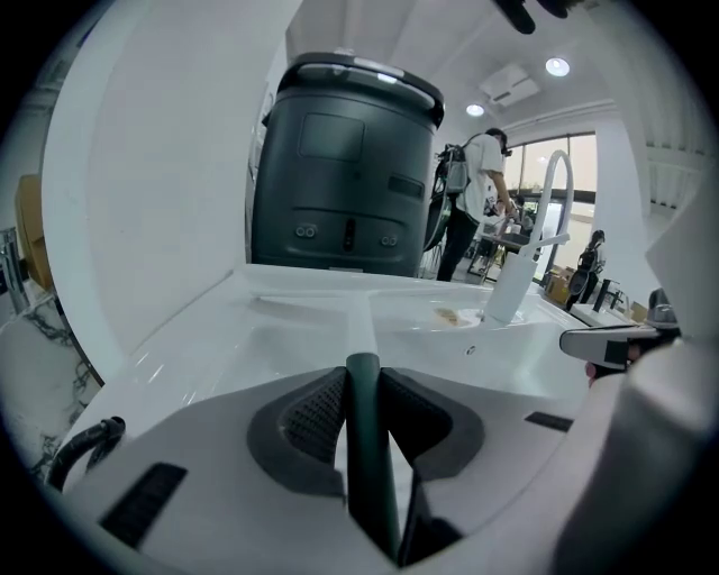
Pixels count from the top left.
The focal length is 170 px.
lens-to-point at x=235, y=254 distance (inches)	9
the point at x=206, y=299 compared to the point at x=472, y=299, nearer	point at x=206, y=299
measured depth of the point at x=244, y=180 (inches)	9
est. distance the point at x=454, y=323 to the point at x=235, y=254 (inches)	14
range to the point at x=454, y=323 (inches)	9
the point at x=370, y=151 distance to camera (inches)	14
